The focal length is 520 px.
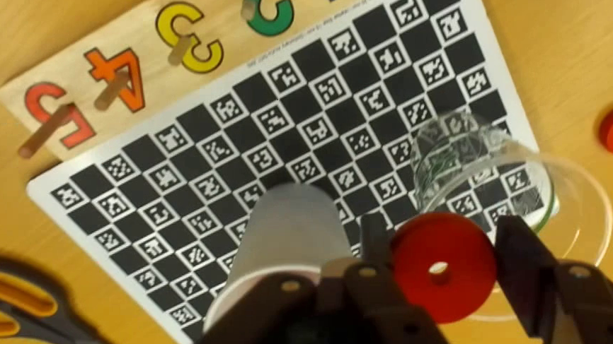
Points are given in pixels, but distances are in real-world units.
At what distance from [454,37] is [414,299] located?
18.7 cm

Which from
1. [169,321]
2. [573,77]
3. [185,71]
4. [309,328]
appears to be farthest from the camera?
[169,321]

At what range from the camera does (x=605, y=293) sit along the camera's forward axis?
0.112 metres

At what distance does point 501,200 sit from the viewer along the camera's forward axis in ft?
1.146

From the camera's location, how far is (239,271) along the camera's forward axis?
25.4cm

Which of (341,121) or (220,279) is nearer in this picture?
(341,121)

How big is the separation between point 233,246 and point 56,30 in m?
0.169

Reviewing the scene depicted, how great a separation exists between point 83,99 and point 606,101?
330 millimetres

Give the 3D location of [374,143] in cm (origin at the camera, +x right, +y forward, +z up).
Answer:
(4.3, 32.9, 1.8)

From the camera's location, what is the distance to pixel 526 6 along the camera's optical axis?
300 mm

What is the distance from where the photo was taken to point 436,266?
163 millimetres

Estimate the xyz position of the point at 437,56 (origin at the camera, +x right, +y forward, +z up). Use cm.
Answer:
(7.8, 30.3, 6.9)

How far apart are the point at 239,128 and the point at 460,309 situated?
19.7 cm

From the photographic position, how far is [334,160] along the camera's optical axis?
1.097 ft

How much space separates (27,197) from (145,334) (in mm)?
142

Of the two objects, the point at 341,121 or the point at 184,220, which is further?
the point at 184,220

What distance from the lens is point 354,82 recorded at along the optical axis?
31.0 cm

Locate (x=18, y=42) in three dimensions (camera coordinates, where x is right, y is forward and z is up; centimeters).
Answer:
(-15.7, 29.9, 7.1)

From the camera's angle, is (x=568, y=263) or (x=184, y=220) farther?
(x=184, y=220)

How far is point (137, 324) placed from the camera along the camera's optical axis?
414 millimetres

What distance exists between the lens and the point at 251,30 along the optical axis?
29.3 cm

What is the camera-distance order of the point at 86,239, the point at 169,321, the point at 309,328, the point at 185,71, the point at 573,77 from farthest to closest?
the point at 169,321, the point at 86,239, the point at 573,77, the point at 185,71, the point at 309,328

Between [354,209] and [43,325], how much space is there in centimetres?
24.7
